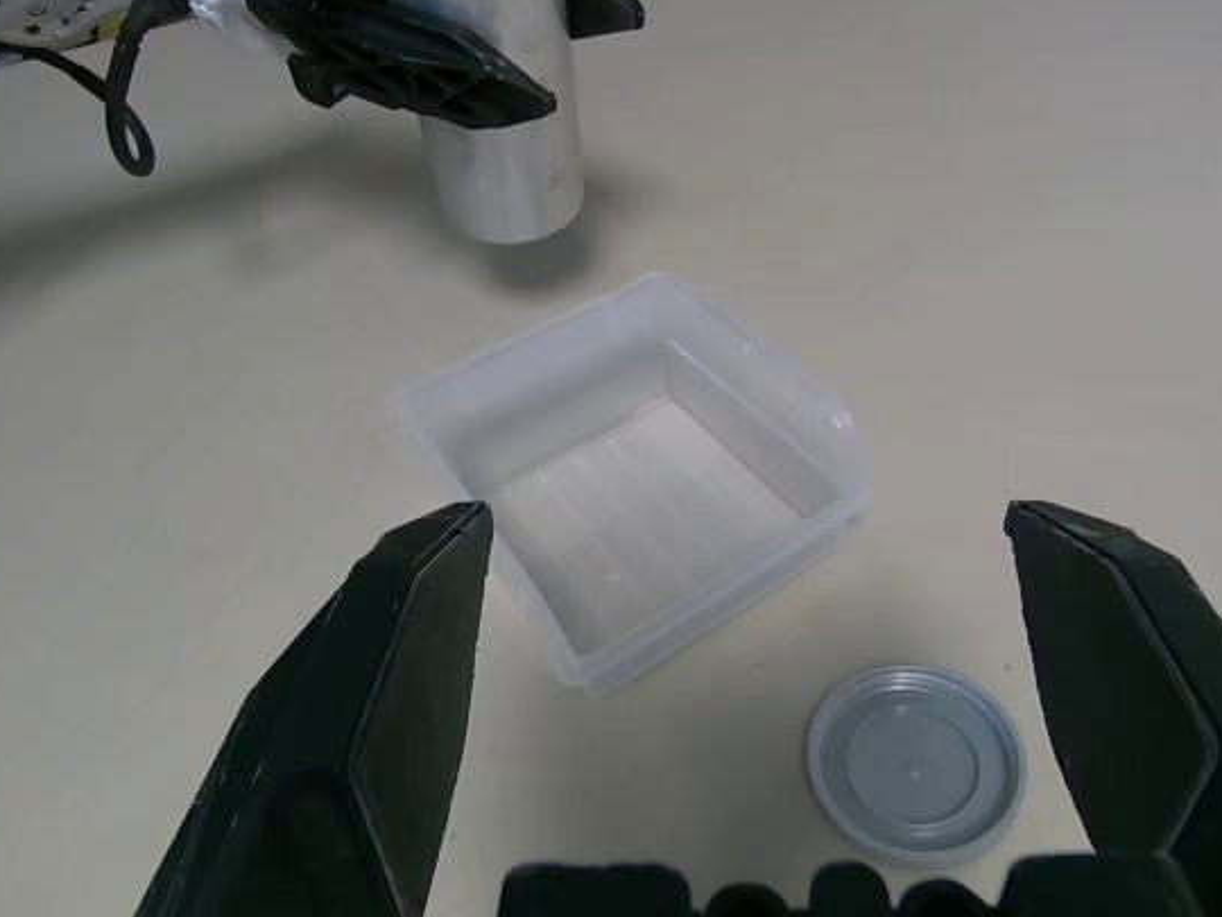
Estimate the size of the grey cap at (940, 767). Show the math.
Real span ≈ 5.0 cm
Edge pixels: (809, 767), (1023, 767)
Span in the image = 1023 − 809 = 214 px
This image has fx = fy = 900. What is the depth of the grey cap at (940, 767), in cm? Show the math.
Depth = focal length × real span ÷ span in the image = 900 × 5.0 ÷ 214 = 21.0 cm
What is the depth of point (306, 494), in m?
0.310
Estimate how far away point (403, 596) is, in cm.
9.2
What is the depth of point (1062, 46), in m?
0.496
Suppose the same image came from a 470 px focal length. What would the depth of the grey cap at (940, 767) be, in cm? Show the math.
Depth = focal length × real span ÷ span in the image = 470 × 5.0 ÷ 214 = 11.0 cm
